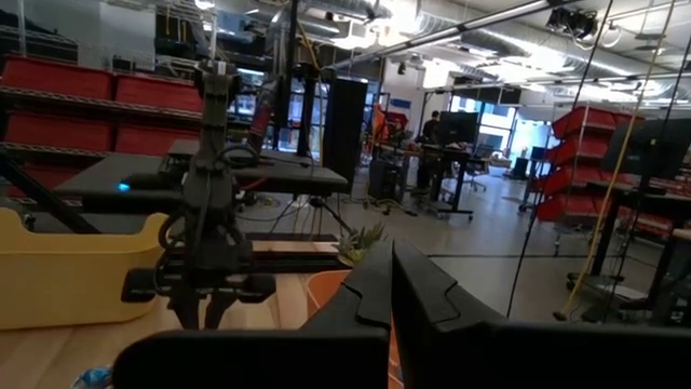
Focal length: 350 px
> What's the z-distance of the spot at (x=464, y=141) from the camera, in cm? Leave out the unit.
460.3
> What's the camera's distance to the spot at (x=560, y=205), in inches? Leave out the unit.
138.0
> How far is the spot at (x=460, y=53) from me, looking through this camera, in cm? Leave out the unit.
550.4
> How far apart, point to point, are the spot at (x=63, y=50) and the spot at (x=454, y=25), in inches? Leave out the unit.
181.5
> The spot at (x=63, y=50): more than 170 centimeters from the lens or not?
Yes
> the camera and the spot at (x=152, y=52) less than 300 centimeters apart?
No
